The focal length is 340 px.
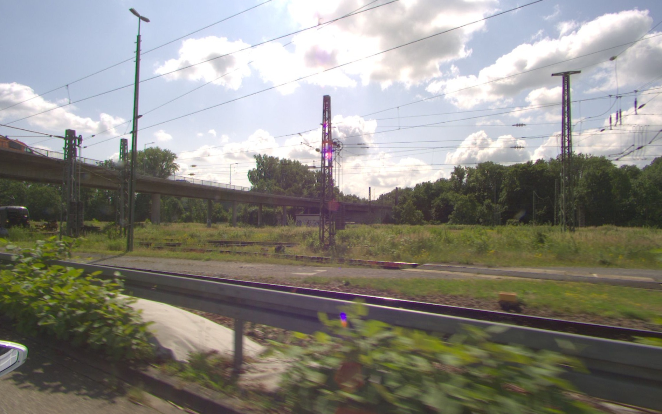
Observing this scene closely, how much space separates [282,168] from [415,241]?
38.0 feet

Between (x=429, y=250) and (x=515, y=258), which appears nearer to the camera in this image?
(x=515, y=258)

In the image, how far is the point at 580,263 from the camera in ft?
47.2

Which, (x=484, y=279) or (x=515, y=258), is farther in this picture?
(x=515, y=258)

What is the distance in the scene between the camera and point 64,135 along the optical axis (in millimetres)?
20906

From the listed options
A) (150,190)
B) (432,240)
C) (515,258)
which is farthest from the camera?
(150,190)

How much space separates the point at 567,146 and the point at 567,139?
0.64 m

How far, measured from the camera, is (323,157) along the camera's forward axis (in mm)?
21355

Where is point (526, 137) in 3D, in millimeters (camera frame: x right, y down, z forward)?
(12191, -4167, 21483)

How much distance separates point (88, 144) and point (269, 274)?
16.1 metres

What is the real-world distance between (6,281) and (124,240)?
666 inches

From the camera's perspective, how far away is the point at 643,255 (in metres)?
14.7

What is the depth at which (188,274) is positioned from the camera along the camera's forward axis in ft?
34.1

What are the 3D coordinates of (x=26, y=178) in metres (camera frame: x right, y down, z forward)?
(-41.76, -3.71, 47.34)

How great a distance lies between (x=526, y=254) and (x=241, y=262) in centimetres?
1274

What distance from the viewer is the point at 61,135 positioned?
20.8 meters

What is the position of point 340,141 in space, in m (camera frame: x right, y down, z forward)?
(0.56, -3.82, 20.98)

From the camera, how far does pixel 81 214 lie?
68.4ft

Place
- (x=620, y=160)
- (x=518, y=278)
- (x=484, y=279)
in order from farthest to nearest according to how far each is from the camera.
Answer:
(x=620, y=160) → (x=518, y=278) → (x=484, y=279)

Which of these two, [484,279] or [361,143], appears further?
[361,143]

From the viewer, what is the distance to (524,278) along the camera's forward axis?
1049 centimetres

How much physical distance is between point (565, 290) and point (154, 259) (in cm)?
1415

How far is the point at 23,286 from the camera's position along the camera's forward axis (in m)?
3.84
